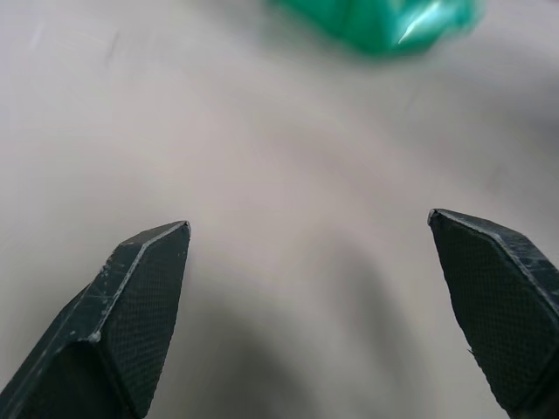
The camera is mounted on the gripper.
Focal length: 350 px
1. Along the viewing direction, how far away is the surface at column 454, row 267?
Looks like 87mm.
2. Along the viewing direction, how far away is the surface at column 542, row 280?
Looks like 62mm.
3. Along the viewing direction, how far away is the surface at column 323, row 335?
Looks like 104mm.
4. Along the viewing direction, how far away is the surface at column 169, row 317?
Looks like 80mm.
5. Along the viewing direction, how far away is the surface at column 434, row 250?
Looks like 116mm.
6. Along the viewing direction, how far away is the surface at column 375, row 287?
Looks like 114mm.
